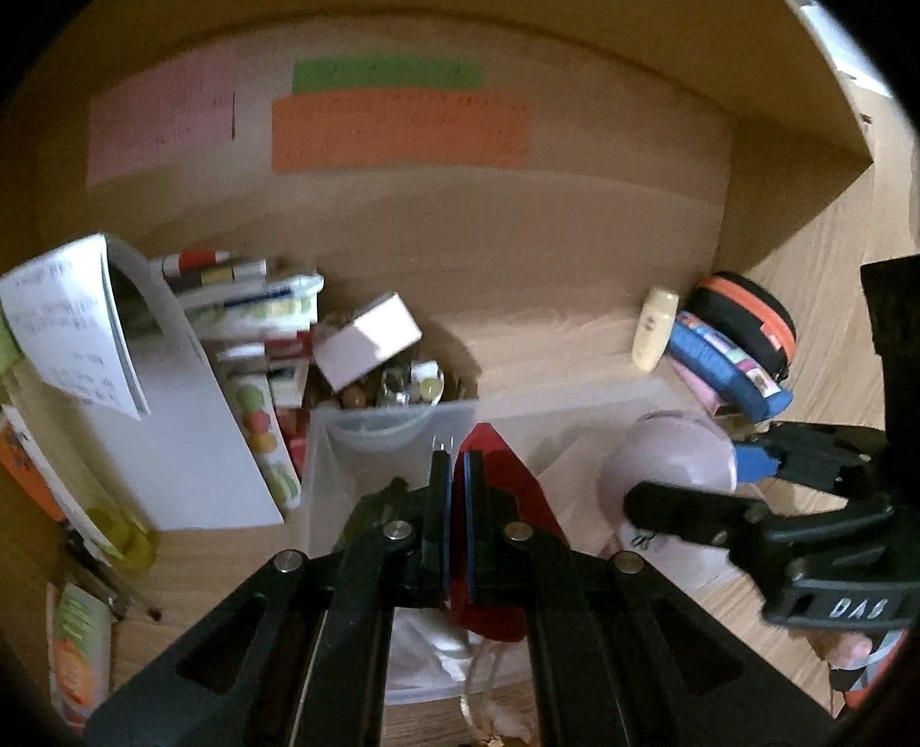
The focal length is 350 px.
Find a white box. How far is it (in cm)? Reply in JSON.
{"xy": [368, 339], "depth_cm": 22.8}
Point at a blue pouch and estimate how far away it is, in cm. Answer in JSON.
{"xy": [725, 368], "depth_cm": 29.9}
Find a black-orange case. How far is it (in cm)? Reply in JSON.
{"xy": [744, 314], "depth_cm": 30.3}
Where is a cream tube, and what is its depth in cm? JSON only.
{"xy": [653, 328], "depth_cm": 35.9}
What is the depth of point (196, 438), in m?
0.158
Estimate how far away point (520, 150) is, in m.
0.252
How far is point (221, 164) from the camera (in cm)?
18.2
